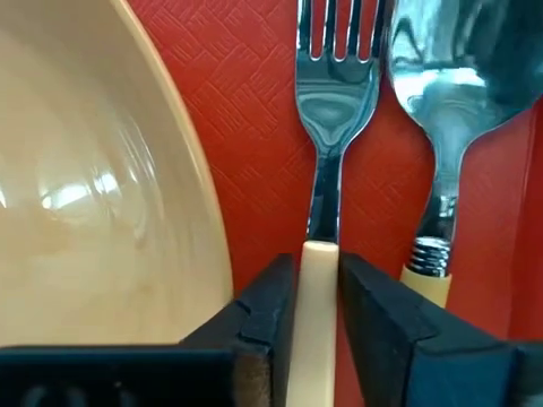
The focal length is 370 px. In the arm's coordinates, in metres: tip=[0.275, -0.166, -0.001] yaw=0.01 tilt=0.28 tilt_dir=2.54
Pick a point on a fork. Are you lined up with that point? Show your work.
Fork: pixel (337, 103)
Where the gripper would land: (316, 266)
Gap right in the picture ≈ 0.004 m
Gap up in the picture ≈ 0.047 m
Picture right, in the arm's axes = (cos(yaw), sin(yaw)) = (cos(0.01), sin(0.01)) = (1.000, 0.010)
Picture up, in the arm's axes = (-sin(yaw), cos(yaw)) = (-0.010, 1.000)
Move = gap right × picture right + gap up × picture up = 0.004 × (1.000, 0.010) + 0.047 × (-0.010, 1.000) = (0.004, 0.047) m
New position = tip + move = (0.275, -0.166) + (0.004, 0.047) = (0.279, -0.119) m
Length of the move = √(0.004² + 0.047²) = 0.047 m
Lined up (within 0.02 m)? 0.047 ≥ 0.02, so no
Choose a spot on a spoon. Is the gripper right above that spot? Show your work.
Spoon: pixel (471, 79)
Where the gripper would land: (316, 266)
Gap right in the picture ≈ 0.040 m
Gap up in the picture ≈ 0.054 m
Picture right, in the arm's axes = (cos(yaw), sin(yaw)) = (cos(0.01), sin(0.01)) = (1.000, 0.010)
Picture up, in the arm's axes = (-sin(yaw), cos(yaw)) = (-0.010, 1.000)
Move = gap right × picture right + gap up × picture up = 0.040 × (1.000, 0.010) + 0.054 × (-0.010, 1.000) = (0.039, 0.054) m
New position = tip + move = (0.275, -0.166) + (0.039, 0.054) = (0.314, -0.112) m
Length of the move = √(0.039² + 0.054²) = 0.067 m
Lined up (within 0.02 m)? 0.067 ≥ 0.02, so no
